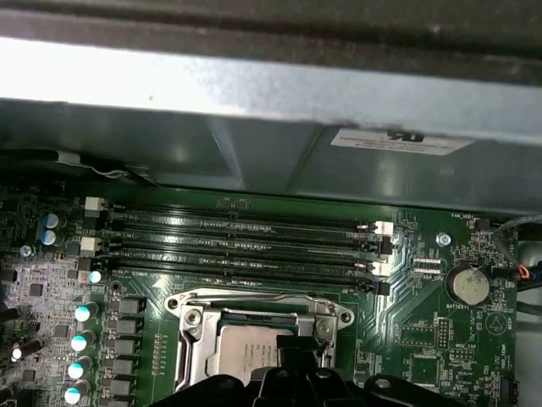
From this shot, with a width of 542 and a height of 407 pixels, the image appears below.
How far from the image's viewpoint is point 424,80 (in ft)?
0.126

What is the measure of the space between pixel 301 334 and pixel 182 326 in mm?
62

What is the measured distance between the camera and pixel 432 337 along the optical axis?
0.183 m

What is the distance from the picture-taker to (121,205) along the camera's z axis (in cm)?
18.0

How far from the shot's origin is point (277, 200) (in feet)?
0.609

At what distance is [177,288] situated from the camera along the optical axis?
18.2 centimetres

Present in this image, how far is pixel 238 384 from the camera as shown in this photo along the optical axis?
0.321 ft

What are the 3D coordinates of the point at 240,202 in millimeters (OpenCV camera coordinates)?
(-17, -3, 185)

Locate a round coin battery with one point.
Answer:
(463, 285)

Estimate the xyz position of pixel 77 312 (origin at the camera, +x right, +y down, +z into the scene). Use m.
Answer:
(-0.100, 0.054, 0.172)

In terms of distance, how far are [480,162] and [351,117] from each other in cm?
7.2

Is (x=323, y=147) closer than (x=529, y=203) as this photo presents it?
Yes

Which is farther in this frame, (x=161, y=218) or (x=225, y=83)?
(x=161, y=218)

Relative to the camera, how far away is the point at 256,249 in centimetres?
18.3

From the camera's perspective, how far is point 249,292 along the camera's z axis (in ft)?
0.594

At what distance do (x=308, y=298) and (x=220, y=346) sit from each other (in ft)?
0.171

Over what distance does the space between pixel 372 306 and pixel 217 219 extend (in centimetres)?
9.8

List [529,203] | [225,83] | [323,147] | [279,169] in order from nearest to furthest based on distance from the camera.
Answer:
[225,83]
[323,147]
[279,169]
[529,203]
